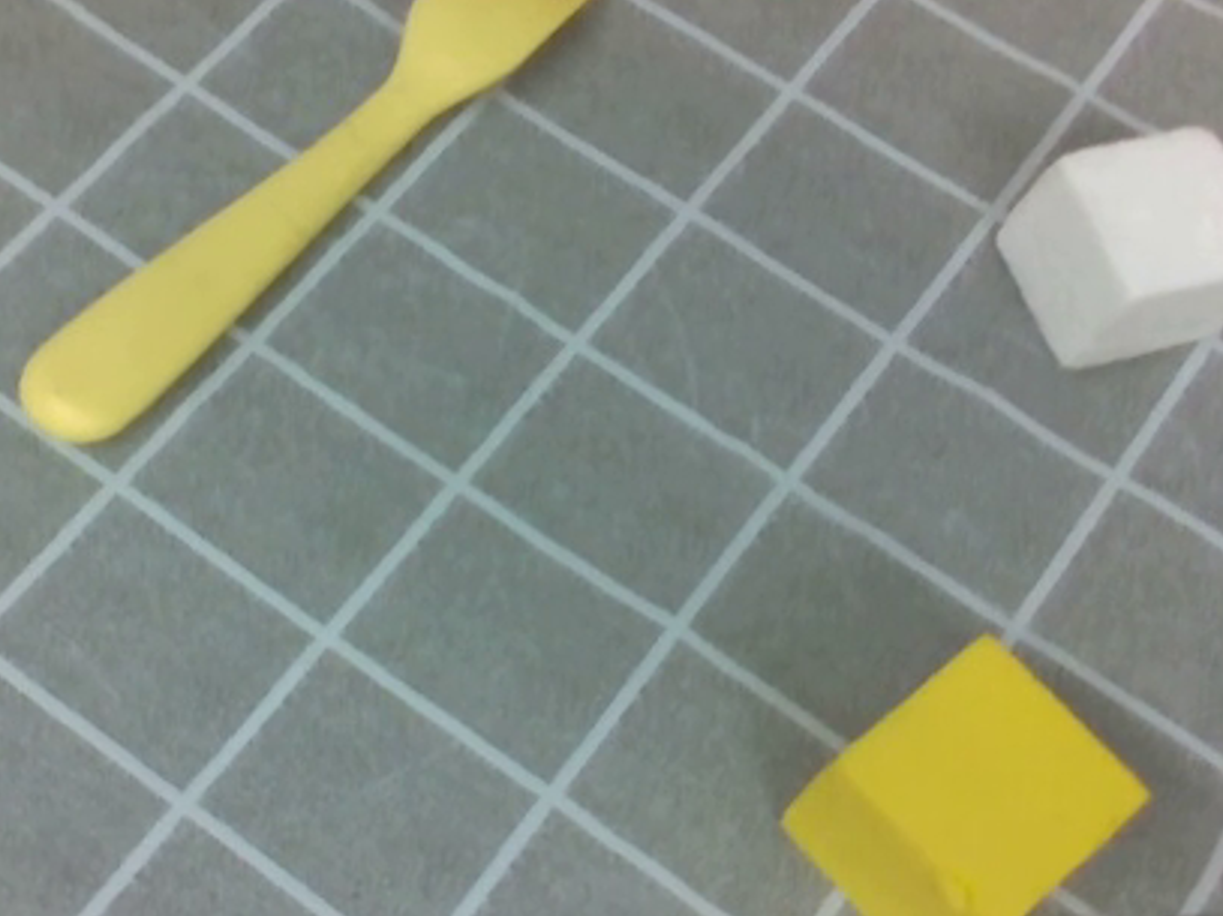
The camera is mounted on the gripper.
Side to side, the width of the yellow block is about 5.2 cm.
